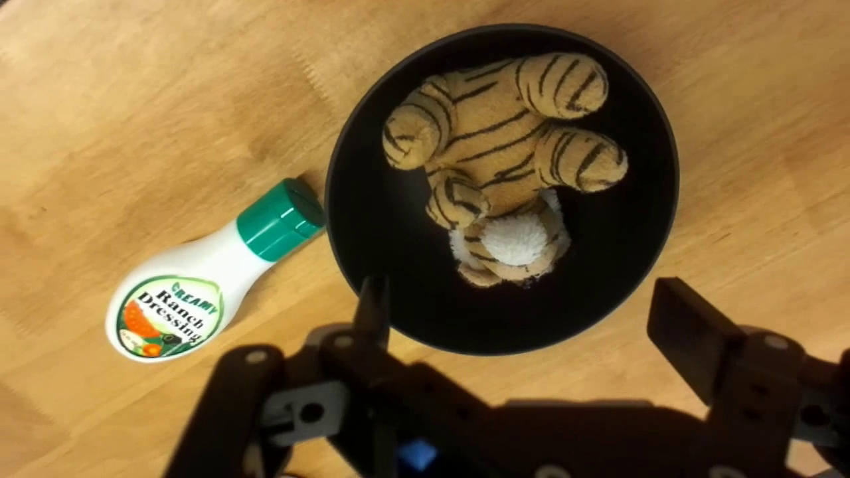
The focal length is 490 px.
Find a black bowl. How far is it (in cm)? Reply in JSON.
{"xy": [372, 233], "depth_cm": 27.9}
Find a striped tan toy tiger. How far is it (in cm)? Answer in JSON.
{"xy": [495, 146], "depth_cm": 23.0}
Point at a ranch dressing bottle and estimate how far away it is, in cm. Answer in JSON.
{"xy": [186, 299], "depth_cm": 28.1}
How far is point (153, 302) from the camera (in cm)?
28.2
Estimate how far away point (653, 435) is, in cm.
8.8
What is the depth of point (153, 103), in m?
0.275
